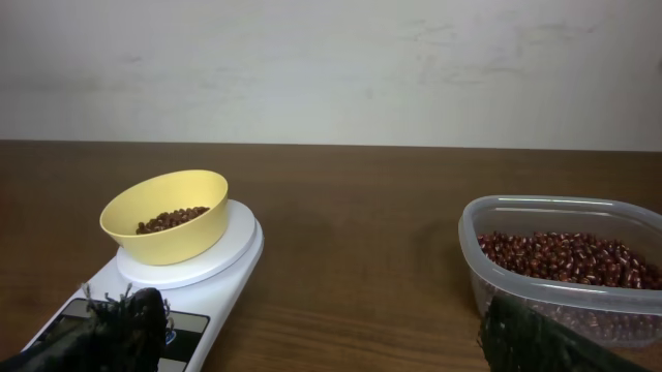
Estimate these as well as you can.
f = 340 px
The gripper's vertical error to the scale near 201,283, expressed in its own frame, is 141 millimeters down.
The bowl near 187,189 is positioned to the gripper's left.
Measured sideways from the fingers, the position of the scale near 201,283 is 119 millimeters to the left.
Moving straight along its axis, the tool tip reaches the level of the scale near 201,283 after 172 millimeters.
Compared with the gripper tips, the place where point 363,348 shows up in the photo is lower.
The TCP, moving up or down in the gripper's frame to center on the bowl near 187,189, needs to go 92 millimeters down.
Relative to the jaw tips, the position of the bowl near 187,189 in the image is higher.
